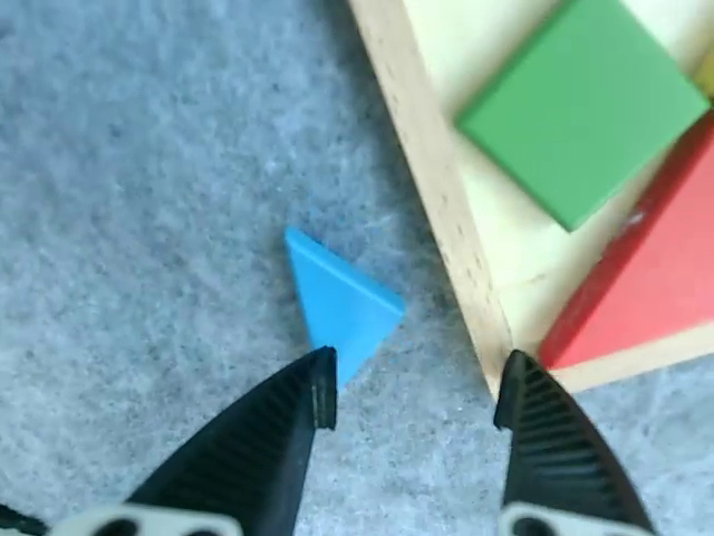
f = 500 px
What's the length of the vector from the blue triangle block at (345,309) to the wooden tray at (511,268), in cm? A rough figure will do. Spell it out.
four centimetres
